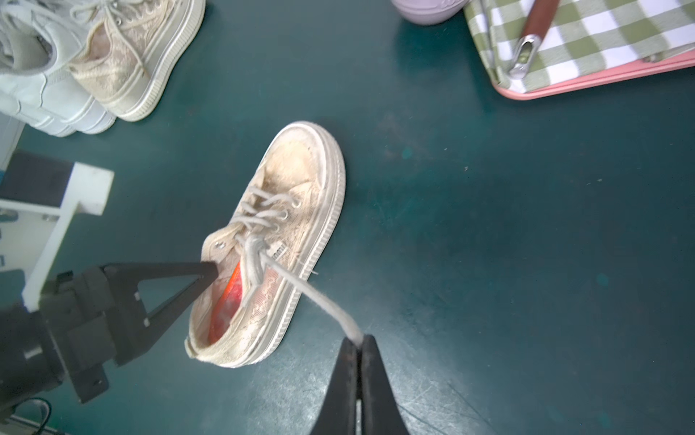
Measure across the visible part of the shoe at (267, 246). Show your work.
True span: about 9.7 cm
Endpoints: (224, 228), (313, 266)
Apparent span = sqrt((313 - 224)^2 + (266 - 228)^2) = 97 px
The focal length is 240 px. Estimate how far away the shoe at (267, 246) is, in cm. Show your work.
Depth = focal length * true span / apparent span = 240 * 9.7 / 97 = 24.0 cm
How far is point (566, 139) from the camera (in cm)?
25.3
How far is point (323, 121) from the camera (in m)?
0.327
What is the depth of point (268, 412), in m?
0.257
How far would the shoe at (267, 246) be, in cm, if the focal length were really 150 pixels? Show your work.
Depth = focal length * true span / apparent span = 150 * 9.7 / 97 = 15.0 cm
